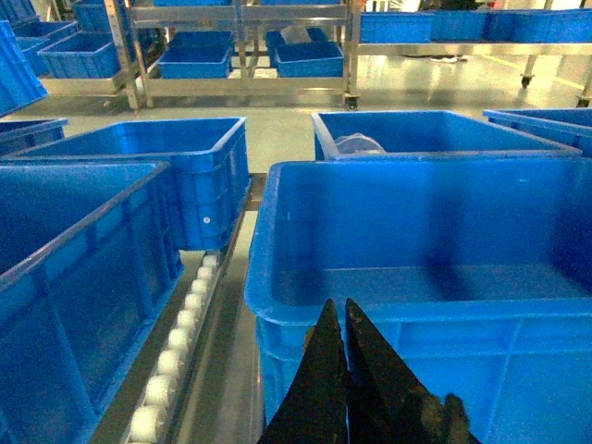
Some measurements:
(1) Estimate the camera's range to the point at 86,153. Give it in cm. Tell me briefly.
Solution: 76 centimetres, roughly.
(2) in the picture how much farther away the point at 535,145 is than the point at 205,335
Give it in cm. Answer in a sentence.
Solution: The point at 535,145 sits 8 centimetres further back.
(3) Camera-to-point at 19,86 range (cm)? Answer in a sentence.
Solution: It's about 81 centimetres away.
